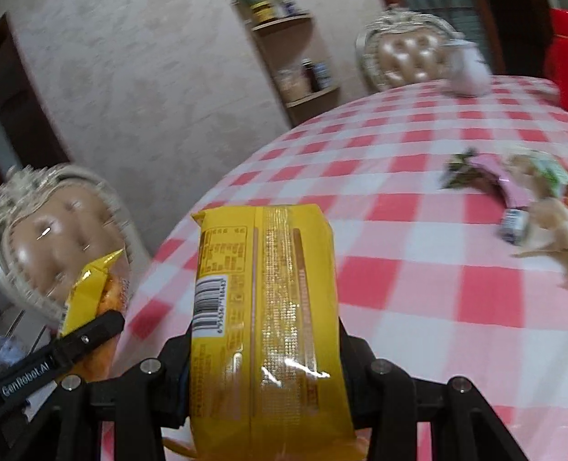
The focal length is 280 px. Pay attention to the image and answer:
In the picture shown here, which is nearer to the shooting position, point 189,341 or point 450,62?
point 189,341

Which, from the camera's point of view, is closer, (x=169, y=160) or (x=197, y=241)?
(x=197, y=241)

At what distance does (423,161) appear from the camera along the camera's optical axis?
0.350 metres

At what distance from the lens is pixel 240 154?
42.87 inches

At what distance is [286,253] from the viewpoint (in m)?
0.110

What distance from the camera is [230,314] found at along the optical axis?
9.3 centimetres

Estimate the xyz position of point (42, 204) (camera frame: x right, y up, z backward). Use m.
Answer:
(-0.681, 0.084, -0.572)

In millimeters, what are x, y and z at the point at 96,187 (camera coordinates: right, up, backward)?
(-614, 147, -764)

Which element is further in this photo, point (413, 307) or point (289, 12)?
point (289, 12)

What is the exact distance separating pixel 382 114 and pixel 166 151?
86.7cm

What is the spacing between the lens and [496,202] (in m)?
0.227

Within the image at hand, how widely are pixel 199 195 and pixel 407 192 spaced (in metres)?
1.025

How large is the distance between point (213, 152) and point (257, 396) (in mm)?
1107

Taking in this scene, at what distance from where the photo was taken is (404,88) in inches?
29.84

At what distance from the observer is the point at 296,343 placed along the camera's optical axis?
0.087m

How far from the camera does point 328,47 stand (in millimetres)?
1133

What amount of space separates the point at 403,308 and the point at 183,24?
112.7 centimetres

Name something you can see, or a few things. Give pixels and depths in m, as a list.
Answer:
- white teapot (470, 72): 0.452 m
